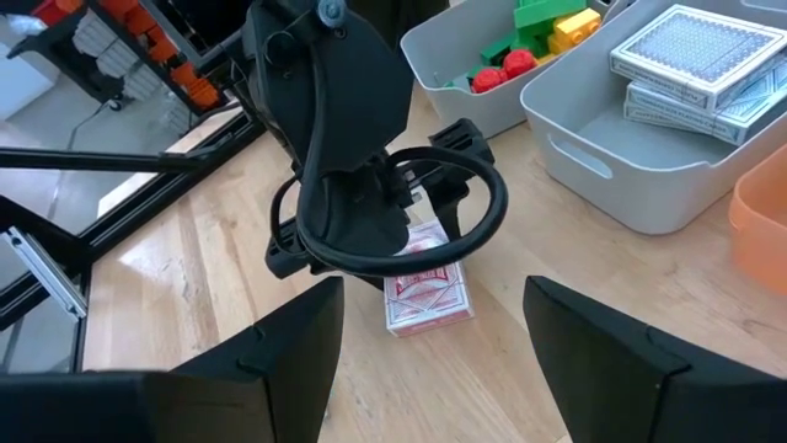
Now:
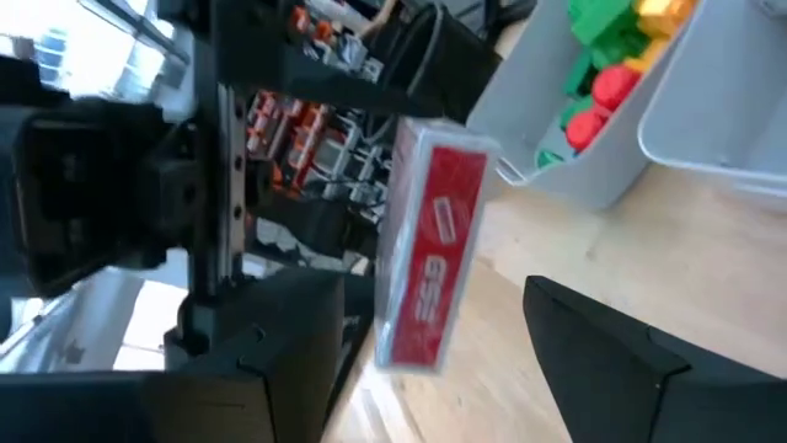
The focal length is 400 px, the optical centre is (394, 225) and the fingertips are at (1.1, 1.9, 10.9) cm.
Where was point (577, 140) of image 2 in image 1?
[480, 84]
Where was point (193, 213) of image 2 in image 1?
out of view
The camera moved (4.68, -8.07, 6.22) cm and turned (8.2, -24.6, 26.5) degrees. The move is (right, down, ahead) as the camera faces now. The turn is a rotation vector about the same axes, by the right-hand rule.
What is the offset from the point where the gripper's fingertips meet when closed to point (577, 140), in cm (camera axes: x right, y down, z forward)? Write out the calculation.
Same point in image 1: (480, 84)
Lens distortion: small
Without the rotation = (480, 84) rotated by (-8.2, 24.6, -26.5) degrees = (600, 59)
Parallax in y = 59 - 140 = -81 px
Pixels from centre = 59 - 225 = -166 px
Depth = (focal length · move down - pixels from centre · move ahead) / parallax = (400 · (-8.07) - (-166) · 6.22) / (-81) = (-3228 - (-1032.52)) / (-81) = -2195.48 / (-81) = 27.1 cm
Right of the camera = (x - centre x) · depth / focal length = (577 - 394) · 27.1 / 400 = 12.4 cm
Down from the camera = (y - centre y) · depth / focal length = (140 - 225) · 27.1 / 400 = -5.8 cm
From the fingertips = (right, down, depth) - fingertips = (12.4, -5.8, 27.1) - (1.1, 1.9, 10.9) = (11.3, -7.7, 16.2) cm
Between the fingers? no
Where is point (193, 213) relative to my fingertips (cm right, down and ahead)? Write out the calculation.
Same point in image 1: out of view, so can't triangulate
Depth ≈ 14.5 cm
Right of the camera = (x - centre x) · depth / focal length = (193 - 394) · 14.5 / 400 = -7.3 cm
Down from the camera = (y - centre y) · depth / focal length = (213 - 225) · 14.5 / 400 = -0.4 cm
From the fingertips = (right, down, depth) - fingertips = (-7.3, -0.4, 14.5) - (1.1, 1.9, 10.9) = (-8.4, -2.3, 3.6) cm
Between the fingers? no
